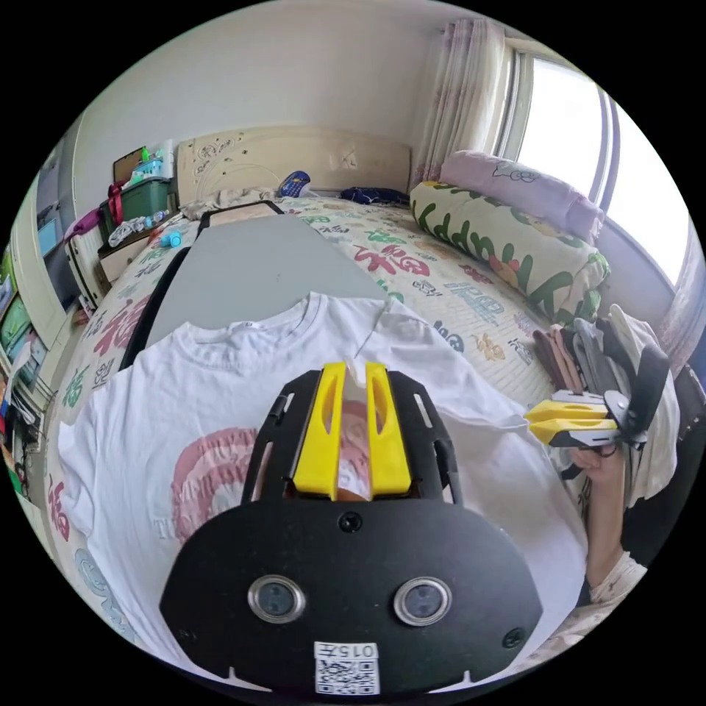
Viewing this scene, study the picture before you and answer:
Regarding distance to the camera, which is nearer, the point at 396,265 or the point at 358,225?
the point at 396,265

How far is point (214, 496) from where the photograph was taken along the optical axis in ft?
0.67

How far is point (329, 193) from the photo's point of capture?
1.81m

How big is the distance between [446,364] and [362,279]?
1.190ft

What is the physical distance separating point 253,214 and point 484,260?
1.53 metres

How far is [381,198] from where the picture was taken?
5.711ft

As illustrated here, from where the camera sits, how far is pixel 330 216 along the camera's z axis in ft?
3.78

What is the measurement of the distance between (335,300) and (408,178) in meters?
2.80

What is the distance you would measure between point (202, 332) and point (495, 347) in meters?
0.73

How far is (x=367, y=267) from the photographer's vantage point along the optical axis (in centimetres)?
67.1

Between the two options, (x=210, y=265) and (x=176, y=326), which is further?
(x=210, y=265)

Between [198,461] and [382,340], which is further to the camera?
[382,340]

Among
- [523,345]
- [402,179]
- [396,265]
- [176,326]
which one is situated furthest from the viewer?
[402,179]

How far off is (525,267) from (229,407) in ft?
3.86

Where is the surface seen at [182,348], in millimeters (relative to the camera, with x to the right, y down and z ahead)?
(-366, -24, 344)

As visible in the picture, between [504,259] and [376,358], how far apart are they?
3.077 ft

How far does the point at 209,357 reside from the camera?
345mm

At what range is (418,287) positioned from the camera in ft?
2.08

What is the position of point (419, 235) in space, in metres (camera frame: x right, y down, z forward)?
(0.397, -0.783, 1.132)

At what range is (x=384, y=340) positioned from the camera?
422 millimetres

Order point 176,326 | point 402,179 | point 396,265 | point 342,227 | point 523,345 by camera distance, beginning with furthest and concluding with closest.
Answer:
point 402,179 → point 342,227 → point 396,265 → point 523,345 → point 176,326

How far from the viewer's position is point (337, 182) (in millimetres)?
1826

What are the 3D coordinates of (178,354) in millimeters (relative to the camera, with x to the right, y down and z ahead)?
(-369, -13, 334)
